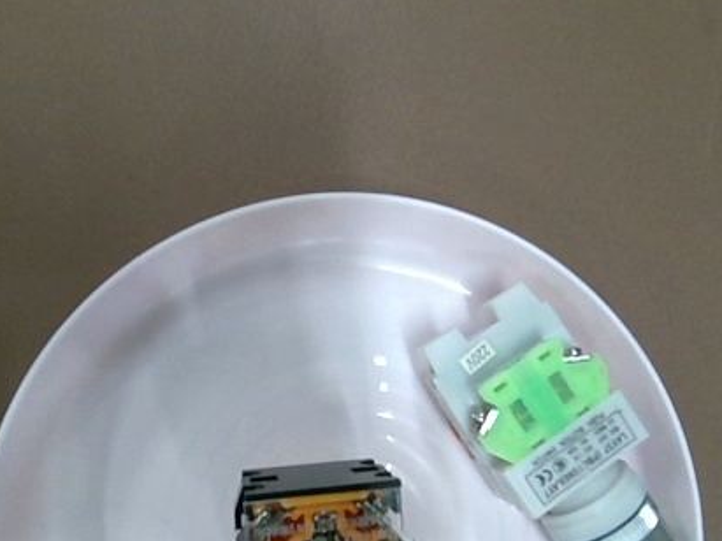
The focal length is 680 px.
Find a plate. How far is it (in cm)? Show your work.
Location: (257, 343)
Endpoints: (1, 431), (687, 451)
Span in pixels = √((687 - 1)² + (451 - 431)²) = 686 px
True span ≈ 17.4 cm
Distance = focal length × true span / span in pixels = 680 × 17.4 / 686 = 17.2 cm
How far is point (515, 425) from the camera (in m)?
0.164
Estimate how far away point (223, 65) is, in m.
0.188
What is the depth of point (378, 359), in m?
0.187
